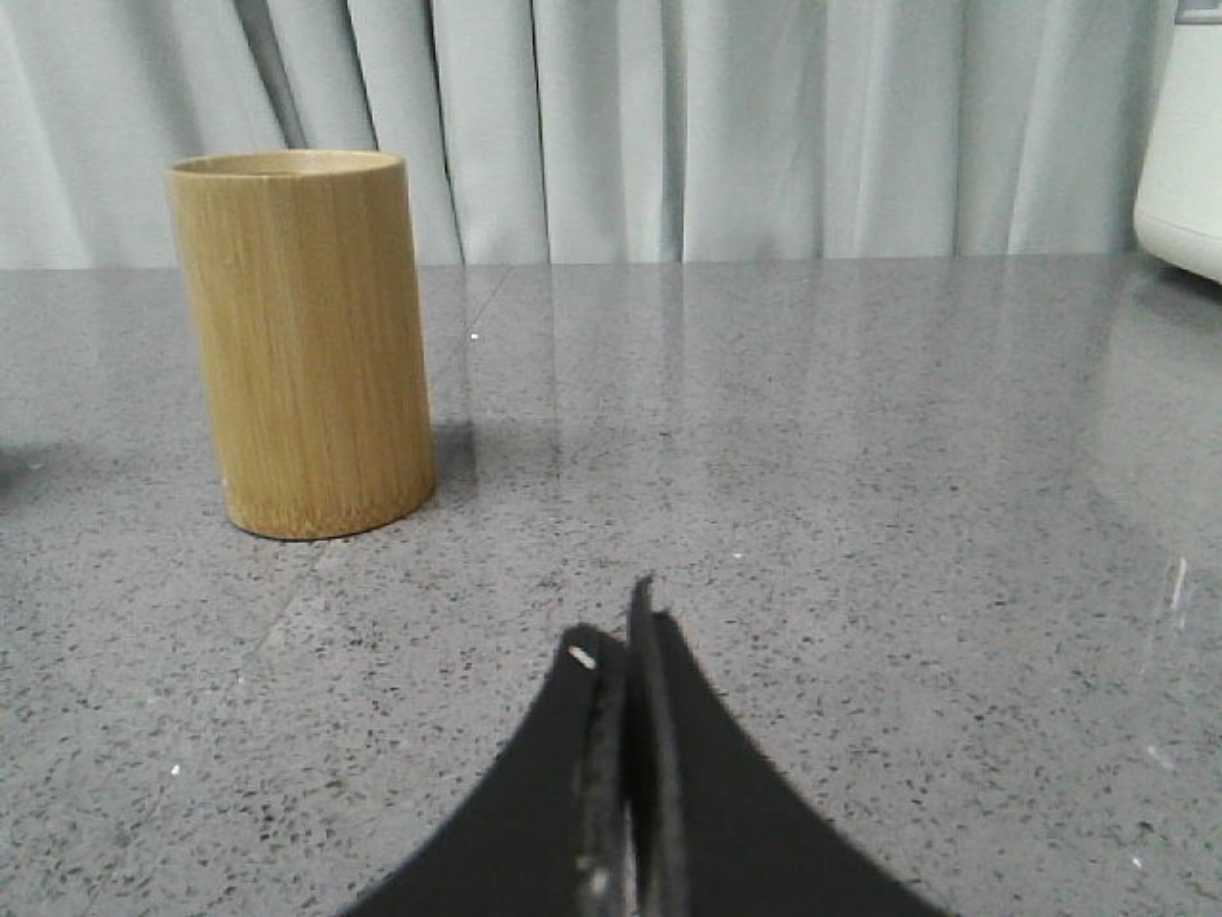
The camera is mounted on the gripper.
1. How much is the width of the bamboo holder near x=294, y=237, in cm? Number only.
7.5
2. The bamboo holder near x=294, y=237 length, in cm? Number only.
15.1
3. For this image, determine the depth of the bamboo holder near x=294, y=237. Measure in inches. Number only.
12.0
